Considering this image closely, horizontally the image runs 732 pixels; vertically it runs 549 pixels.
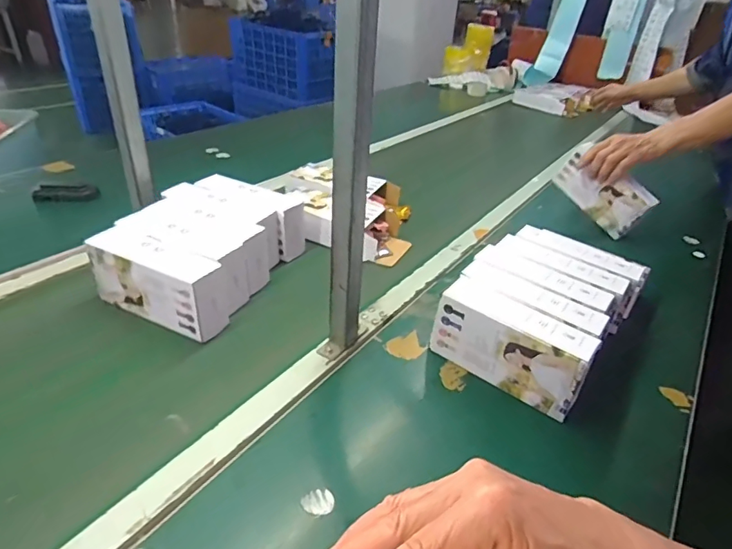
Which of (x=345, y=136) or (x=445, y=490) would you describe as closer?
(x=445, y=490)

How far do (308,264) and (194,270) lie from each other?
0.664ft

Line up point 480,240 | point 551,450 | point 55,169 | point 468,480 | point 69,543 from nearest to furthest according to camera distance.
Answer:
point 468,480
point 69,543
point 551,450
point 480,240
point 55,169

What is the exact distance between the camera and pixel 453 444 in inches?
22.75

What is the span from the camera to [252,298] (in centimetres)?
73.9

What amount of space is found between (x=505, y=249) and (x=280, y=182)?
51.3cm

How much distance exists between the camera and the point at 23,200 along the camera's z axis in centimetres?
102.6

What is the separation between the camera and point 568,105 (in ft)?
5.722

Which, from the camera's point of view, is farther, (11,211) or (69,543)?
(11,211)

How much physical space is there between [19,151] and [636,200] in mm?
2434

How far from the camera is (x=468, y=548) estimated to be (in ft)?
0.695

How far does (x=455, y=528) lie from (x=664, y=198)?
1.505 metres

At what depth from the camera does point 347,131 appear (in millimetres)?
500

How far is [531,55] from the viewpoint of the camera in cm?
204.2

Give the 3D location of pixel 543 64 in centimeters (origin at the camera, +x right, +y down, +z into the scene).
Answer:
(73.3, -86.5, 198.4)

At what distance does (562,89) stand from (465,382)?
5.546 ft

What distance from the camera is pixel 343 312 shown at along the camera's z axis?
621mm

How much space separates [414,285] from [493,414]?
0.265 m

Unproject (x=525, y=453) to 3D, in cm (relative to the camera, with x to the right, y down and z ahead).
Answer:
(18.6, 20.9, 56.0)

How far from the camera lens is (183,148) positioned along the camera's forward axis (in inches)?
46.66

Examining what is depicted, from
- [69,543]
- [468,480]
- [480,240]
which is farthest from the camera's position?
[480,240]

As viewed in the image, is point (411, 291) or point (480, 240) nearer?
point (411, 291)

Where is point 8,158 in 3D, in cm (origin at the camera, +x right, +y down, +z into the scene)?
(-149.2, -48.3, 211.7)
